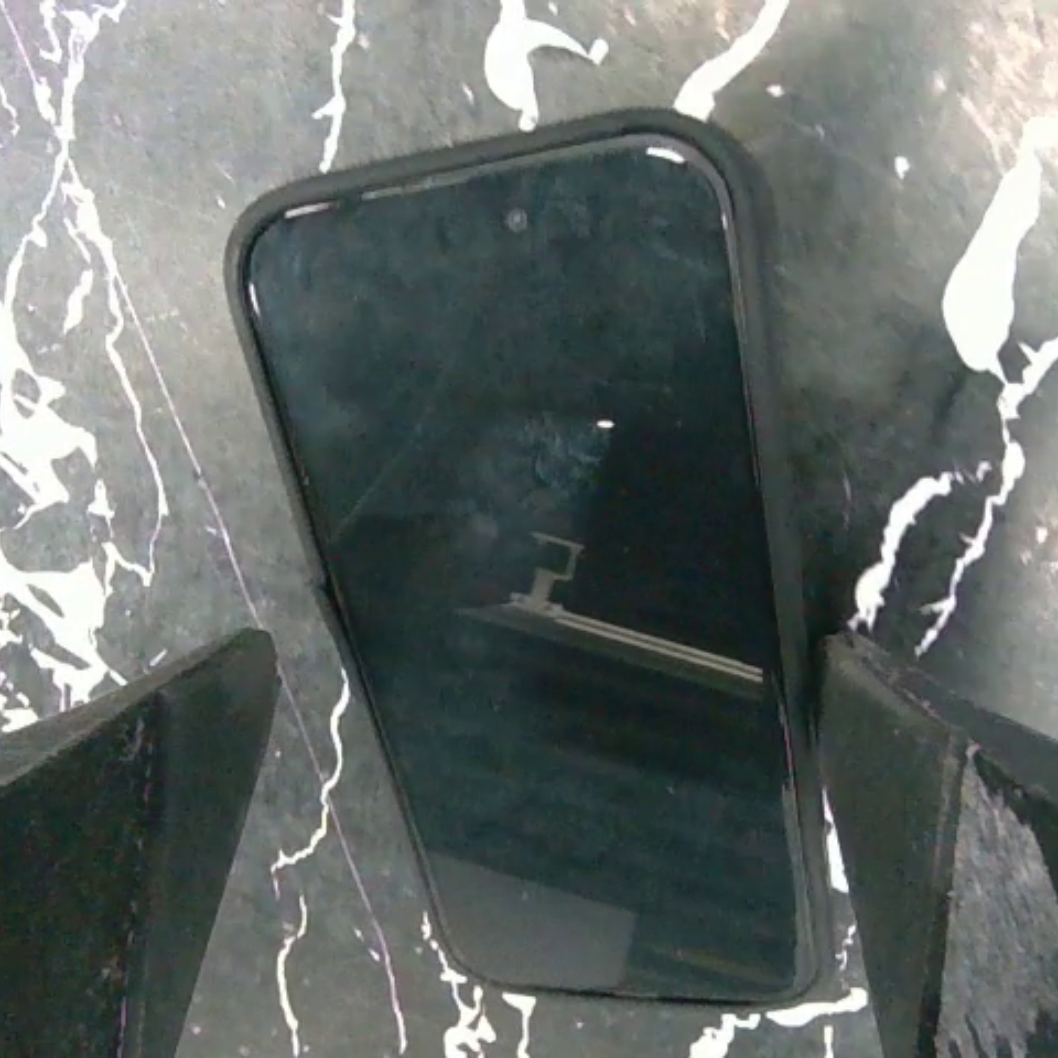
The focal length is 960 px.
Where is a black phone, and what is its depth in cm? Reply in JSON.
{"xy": [499, 298], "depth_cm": 13.2}
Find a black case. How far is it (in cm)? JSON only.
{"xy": [629, 122], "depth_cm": 12.5}
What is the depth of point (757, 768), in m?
0.15
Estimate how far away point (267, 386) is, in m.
0.15
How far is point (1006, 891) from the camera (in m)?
0.08
